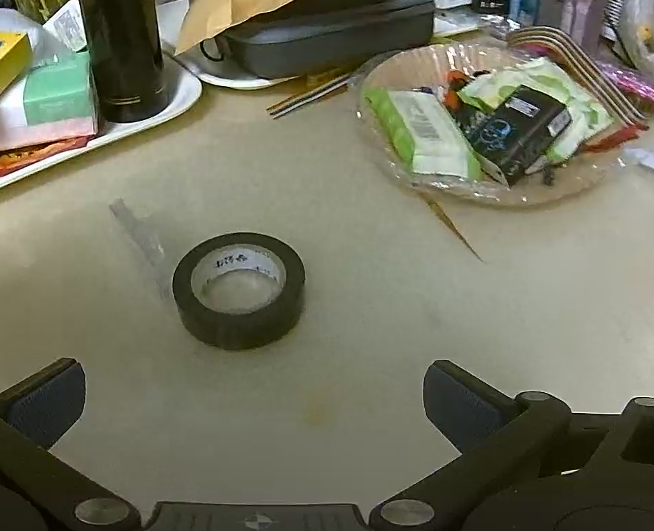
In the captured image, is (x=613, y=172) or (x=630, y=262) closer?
(x=630, y=262)

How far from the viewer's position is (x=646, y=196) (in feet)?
1.22

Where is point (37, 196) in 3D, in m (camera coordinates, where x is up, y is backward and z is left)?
(0.053, -0.358, 0.225)

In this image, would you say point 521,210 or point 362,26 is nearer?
point 521,210

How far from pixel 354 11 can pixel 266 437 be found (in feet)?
1.18

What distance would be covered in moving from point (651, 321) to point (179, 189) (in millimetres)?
341

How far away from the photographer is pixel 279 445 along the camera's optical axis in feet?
0.77

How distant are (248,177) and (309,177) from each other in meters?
0.04

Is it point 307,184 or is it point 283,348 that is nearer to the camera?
point 283,348

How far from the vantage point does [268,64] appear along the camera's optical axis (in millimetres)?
428

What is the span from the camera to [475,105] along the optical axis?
0.42m

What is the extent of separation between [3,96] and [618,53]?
664mm

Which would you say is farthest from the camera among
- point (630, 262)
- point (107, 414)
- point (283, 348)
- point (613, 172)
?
point (613, 172)

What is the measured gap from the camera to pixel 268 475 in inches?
8.86

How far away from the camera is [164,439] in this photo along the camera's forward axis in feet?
0.77

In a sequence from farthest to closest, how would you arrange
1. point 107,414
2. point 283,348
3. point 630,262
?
point 630,262, point 283,348, point 107,414

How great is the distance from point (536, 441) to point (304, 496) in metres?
0.17

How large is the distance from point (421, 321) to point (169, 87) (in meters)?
0.33

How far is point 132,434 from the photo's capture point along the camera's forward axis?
0.768ft

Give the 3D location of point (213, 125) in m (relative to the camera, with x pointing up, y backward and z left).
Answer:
(0.120, -0.427, 0.096)

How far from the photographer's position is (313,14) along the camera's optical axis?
40.8cm

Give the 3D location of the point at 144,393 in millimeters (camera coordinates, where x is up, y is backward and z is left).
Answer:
(-67, -251, 92)

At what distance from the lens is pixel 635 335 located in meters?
0.28
